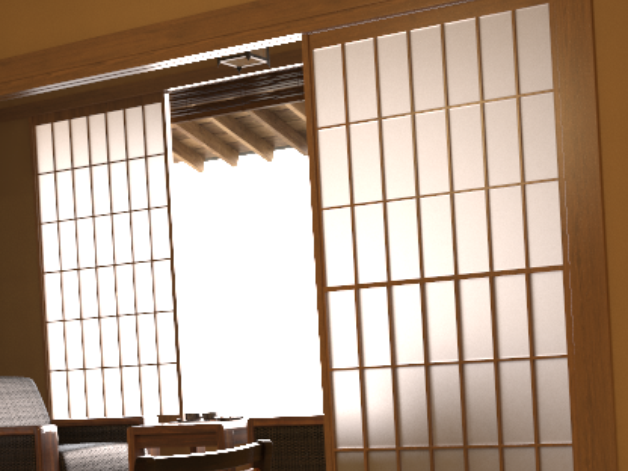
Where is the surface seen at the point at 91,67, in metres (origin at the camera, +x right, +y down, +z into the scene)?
(-0.89, -0.67, 5.52)

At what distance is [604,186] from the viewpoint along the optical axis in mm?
4369

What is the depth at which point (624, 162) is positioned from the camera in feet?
14.2

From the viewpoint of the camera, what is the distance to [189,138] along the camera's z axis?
9.17m

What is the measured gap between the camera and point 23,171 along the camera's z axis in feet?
26.2

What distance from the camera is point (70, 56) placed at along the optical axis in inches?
219

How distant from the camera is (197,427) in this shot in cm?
584

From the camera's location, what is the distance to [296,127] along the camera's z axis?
883 cm

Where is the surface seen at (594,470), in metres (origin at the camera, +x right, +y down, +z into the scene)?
(0.92, 0.77, 4.31)

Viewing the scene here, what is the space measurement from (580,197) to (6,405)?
11.6 ft

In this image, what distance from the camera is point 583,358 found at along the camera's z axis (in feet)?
14.3

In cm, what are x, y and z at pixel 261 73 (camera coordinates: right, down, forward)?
(-27, -84, 716)

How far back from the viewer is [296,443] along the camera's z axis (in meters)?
5.33
